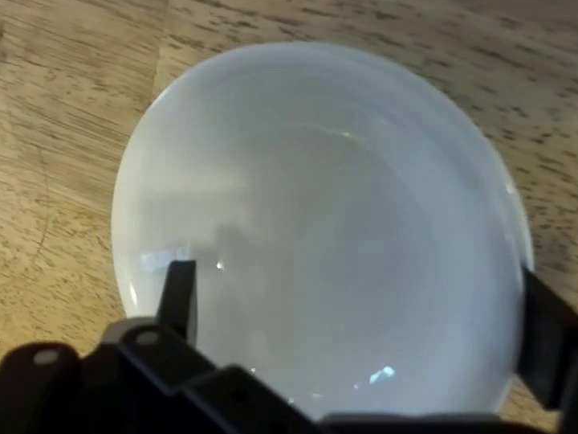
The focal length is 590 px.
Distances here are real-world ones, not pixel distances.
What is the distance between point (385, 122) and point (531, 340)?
6.2 centimetres

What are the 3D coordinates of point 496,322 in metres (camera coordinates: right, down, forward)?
(0.050, 0.026, 0.149)

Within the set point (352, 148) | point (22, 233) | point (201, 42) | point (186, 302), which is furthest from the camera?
point (22, 233)

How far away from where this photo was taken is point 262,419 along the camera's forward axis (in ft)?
0.29

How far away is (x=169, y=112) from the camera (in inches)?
6.79

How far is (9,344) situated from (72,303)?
57mm

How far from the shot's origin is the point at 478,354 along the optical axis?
0.498ft

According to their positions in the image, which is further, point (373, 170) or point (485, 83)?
point (485, 83)

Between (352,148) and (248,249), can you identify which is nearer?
(352,148)

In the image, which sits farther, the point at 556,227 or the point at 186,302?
the point at 556,227

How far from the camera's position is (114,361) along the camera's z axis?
116 millimetres

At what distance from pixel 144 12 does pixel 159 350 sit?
0.493 feet

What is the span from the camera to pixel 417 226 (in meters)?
0.16

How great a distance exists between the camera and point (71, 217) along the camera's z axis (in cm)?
25.9

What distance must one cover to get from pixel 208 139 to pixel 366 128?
0.153 feet

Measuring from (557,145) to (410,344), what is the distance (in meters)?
0.07

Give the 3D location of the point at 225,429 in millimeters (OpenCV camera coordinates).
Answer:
(-9, 31, 85)

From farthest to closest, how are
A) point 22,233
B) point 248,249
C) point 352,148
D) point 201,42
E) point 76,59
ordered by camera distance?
point 22,233
point 76,59
point 201,42
point 248,249
point 352,148

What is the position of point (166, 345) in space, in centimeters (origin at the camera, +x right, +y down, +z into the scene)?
(-2.4, 2.5, 11.3)

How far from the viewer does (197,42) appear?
0.21 m

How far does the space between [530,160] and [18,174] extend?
21.2 centimetres

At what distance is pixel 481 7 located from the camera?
0.586 feet

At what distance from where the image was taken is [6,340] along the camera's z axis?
0.981 ft
